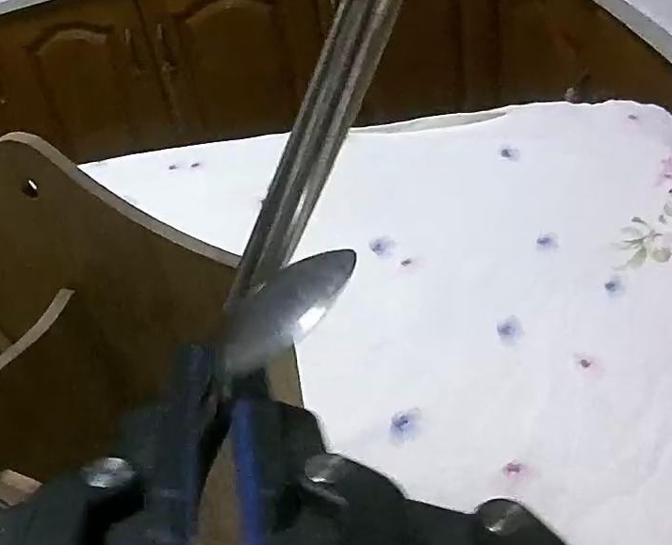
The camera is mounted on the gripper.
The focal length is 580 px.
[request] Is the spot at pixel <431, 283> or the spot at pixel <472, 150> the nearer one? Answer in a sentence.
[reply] Comparing the spot at pixel <431, 283> with the spot at pixel <472, 150>, the nearer to the camera is the spot at pixel <431, 283>.
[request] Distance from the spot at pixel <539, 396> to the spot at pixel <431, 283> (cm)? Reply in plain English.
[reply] Straight-line distance, the spot at pixel <431, 283> to the spot at pixel <539, 396>: 9.6 centimetres.
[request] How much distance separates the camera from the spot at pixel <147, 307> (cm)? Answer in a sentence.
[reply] The spot at pixel <147, 307> has a depth from the camera of 16.5 centimetres.
